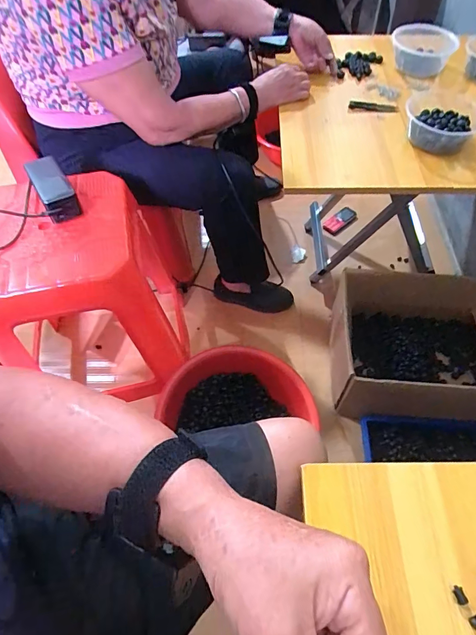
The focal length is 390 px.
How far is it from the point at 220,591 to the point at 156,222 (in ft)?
4.150

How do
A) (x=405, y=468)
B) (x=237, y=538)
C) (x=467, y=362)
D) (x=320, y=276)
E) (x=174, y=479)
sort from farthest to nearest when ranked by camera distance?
1. (x=320, y=276)
2. (x=467, y=362)
3. (x=405, y=468)
4. (x=174, y=479)
5. (x=237, y=538)

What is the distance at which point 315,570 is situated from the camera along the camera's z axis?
7.67 inches

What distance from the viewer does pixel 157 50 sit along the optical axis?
2.697ft

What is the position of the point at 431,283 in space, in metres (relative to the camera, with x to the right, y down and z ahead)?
(0.532, -0.091, 1.041)

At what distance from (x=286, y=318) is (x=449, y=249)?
673mm

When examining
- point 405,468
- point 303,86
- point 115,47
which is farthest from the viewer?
point 303,86

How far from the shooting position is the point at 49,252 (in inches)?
27.15

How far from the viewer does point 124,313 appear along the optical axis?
0.712m

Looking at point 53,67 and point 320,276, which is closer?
point 53,67

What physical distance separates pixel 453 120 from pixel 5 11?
32.58 inches

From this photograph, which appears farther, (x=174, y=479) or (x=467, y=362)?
(x=467, y=362)

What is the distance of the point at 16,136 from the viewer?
0.944 m

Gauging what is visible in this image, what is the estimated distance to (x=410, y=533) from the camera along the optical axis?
15.02 inches

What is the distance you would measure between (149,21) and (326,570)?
943 millimetres

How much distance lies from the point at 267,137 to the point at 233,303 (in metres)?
0.929

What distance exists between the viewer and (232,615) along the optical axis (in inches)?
7.53

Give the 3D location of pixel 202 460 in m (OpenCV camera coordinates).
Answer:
(-0.022, 0.094, 0.256)

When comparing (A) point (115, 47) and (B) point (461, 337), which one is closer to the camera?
(A) point (115, 47)

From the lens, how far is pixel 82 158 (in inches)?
35.71

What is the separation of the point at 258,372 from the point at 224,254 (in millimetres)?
334

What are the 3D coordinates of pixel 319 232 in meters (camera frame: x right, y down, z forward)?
(0.273, -0.280, 1.284)

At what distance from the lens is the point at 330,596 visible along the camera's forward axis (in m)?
0.189
